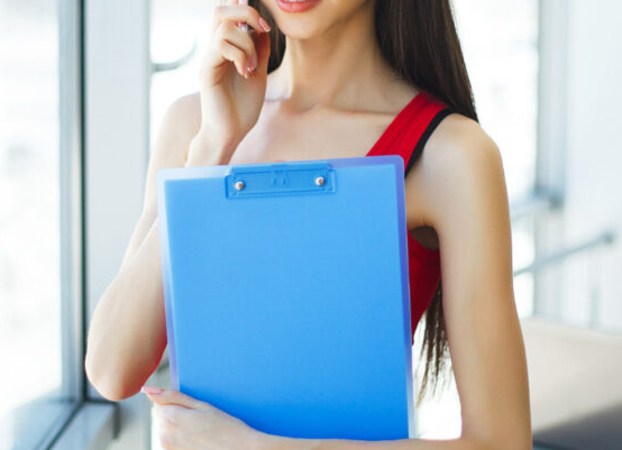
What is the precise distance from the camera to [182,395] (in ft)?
3.07

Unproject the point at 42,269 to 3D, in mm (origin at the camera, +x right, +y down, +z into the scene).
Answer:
(-456, 75, 1813)

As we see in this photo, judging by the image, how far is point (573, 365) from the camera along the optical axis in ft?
6.55

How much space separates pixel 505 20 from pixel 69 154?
2.43 metres

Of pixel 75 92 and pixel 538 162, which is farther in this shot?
pixel 538 162

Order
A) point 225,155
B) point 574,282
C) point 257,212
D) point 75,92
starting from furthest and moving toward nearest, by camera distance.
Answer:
point 574,282
point 75,92
point 225,155
point 257,212

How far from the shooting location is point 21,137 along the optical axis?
1.67 metres

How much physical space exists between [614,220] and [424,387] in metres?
2.94

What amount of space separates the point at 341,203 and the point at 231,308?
0.44 feet

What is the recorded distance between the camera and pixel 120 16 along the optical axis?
1.83 metres

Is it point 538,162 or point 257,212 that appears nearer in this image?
point 257,212

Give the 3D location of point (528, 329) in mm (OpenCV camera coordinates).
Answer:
(426, 205, 2028)

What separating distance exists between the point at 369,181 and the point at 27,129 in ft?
3.17

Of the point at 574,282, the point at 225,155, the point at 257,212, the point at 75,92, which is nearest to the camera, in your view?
the point at 257,212

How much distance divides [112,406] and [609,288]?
2612 millimetres

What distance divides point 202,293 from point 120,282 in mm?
172

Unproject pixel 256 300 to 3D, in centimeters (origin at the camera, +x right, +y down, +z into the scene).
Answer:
(-5, 6, 91)

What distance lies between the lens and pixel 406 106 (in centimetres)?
110

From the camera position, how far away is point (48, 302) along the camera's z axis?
6.12 ft

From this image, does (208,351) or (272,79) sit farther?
(272,79)

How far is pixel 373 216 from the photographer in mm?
880

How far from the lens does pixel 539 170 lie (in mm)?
4295

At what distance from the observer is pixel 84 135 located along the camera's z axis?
1884mm
